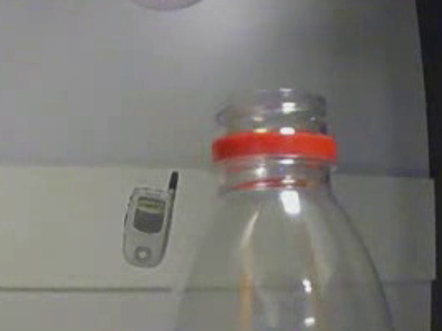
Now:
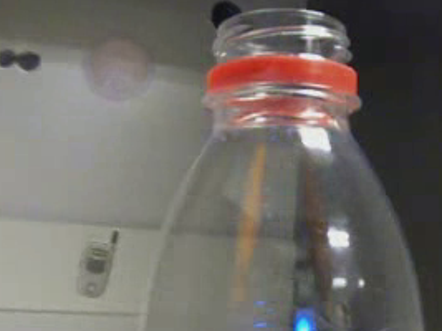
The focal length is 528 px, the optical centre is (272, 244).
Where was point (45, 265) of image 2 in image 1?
[83, 223]
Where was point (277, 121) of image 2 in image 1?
moved
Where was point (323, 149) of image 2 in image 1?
moved
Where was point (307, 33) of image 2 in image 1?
moved
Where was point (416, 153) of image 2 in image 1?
out of view
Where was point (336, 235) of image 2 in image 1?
moved
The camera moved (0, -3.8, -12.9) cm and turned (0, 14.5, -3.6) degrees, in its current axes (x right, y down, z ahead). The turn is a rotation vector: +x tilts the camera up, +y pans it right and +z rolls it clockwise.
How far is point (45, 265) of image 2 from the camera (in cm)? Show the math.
Same point in image 1: (83, 223)
Lens distortion: too large to triangulate
Depth ≈ 37.3 cm
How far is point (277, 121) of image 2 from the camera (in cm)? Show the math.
Same point in image 1: it moved, so can't triangulate
Depth ≈ 10.2 cm
